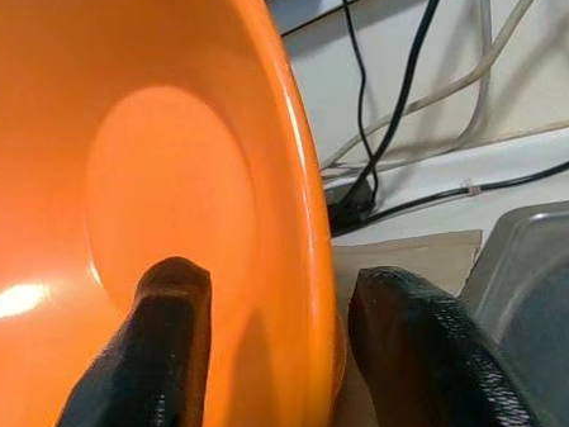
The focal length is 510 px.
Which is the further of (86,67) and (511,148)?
(511,148)

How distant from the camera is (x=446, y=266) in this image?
0.376 m

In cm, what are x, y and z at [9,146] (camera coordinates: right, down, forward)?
(-11.2, -2.8, 19.9)

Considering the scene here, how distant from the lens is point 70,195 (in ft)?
0.697

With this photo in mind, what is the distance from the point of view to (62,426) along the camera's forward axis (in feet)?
0.192

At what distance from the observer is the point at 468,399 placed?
62 mm

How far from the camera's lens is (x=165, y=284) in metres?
0.086

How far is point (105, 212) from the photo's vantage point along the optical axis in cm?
20.5

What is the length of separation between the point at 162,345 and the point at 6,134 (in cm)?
16.7

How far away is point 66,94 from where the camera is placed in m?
0.185

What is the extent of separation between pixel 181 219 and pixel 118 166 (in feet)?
0.126

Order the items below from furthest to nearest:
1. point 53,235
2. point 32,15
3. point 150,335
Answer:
point 53,235 > point 32,15 > point 150,335

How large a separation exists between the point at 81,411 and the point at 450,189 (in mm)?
475

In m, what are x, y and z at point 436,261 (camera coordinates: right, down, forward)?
(0.112, 0.036, 0.387)

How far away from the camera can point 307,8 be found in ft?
1.580

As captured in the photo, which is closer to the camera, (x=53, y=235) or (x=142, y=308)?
(x=142, y=308)

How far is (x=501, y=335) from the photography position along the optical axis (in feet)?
0.988

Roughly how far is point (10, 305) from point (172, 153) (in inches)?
4.76

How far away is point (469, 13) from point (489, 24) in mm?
20

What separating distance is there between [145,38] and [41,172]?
0.085 meters

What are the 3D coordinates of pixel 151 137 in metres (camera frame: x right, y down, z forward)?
(-0.048, -0.027, 0.179)

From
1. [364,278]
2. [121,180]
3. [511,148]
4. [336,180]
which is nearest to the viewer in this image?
[364,278]

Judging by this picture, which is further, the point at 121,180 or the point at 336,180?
the point at 336,180
